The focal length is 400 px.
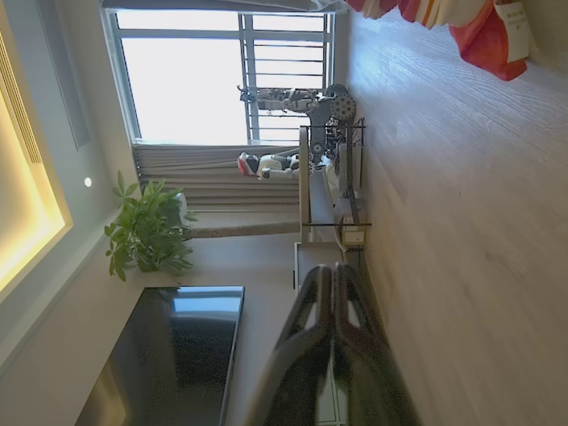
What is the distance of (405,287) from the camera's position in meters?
1.77

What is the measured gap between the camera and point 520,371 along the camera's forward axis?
795 millimetres

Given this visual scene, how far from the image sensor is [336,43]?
3754 mm

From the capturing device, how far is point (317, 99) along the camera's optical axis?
3.28 metres

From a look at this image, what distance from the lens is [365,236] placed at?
109.68 inches

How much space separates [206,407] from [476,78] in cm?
208.2

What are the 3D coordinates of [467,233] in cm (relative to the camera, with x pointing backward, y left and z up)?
(-106.4, -51.1, -5.7)

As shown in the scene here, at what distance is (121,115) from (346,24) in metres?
2.41

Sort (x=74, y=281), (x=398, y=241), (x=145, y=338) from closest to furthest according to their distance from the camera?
(x=398, y=241) → (x=145, y=338) → (x=74, y=281)

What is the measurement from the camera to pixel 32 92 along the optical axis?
3531 millimetres

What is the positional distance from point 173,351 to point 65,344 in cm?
93.5

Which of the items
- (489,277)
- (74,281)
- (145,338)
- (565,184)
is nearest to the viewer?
(565,184)

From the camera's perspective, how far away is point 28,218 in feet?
11.56

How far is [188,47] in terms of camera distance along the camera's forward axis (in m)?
4.11

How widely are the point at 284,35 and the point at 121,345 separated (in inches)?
121.76

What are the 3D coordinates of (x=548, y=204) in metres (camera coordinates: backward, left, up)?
(-0.689, -0.489, 0.015)

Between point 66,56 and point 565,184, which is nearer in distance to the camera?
point 565,184

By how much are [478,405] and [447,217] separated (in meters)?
0.54

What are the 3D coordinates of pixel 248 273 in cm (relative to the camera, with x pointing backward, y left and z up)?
(-328.5, 28.1, -49.2)

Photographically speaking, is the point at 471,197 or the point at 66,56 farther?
the point at 66,56

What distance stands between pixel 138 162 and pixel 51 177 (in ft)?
3.16

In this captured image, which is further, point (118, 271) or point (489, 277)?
point (118, 271)

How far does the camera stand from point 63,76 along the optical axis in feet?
12.86
